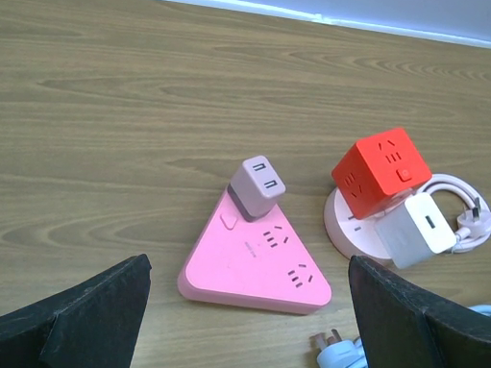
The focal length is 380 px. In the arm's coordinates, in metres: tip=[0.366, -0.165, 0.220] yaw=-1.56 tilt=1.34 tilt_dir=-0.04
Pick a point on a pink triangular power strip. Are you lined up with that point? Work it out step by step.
Pink triangular power strip: at (256, 264)
Where the gripper would land if lowered straight down: (202, 338)
Gap right in the image ≈ 0.038 m
Gap up in the image ≈ 0.057 m
Image right, in the arm's axes = (cos(yaw), sin(yaw)) = (cos(-1.56), sin(-1.56)) = (0.011, -1.000)
Image up, in the arm's axes = (-sin(yaw), cos(yaw)) = (1.000, 0.011)
Move = gap right · image right + gap up · image up = 0.038 · (0.011, -1.000) + 0.057 · (1.000, 0.011) = (0.057, -0.037) m
New position = tip + move = (0.366, -0.165) + (0.057, -0.037) = (0.423, -0.202) m
Length of the move = √(0.057² + (-0.037)²) = 0.068 m
Lined up (within 0.02 m)? 0.068 ≥ 0.02, so no
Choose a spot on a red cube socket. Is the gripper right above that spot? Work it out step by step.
Red cube socket: at (383, 165)
Where the gripper would land if lowered straight down: (202, 338)
Gap right in the image ≈ 0.143 m
Gap up in the image ≈ 0.140 m
Image right, in the arm's axes = (cos(yaw), sin(yaw)) = (cos(-1.56), sin(-1.56)) = (0.011, -1.000)
Image up, in the arm's axes = (-sin(yaw), cos(yaw)) = (1.000, 0.011)
Move = gap right · image right + gap up · image up = 0.143 · (0.011, -1.000) + 0.140 · (1.000, 0.011) = (0.142, -0.141) m
New position = tip + move = (0.366, -0.165) + (0.142, -0.141) = (0.508, -0.306) m
Length of the move = √(0.142² + (-0.141)²) = 0.200 m
Lined up (within 0.02 m)? 0.200 ≥ 0.02, so no
